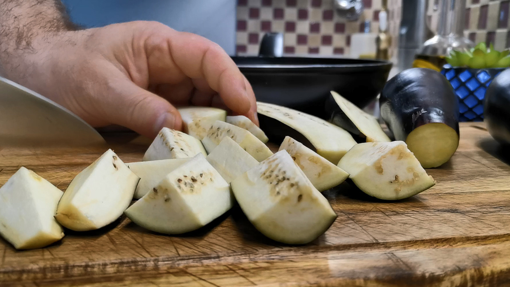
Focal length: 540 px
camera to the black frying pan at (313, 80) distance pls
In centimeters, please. 88.2 cm.
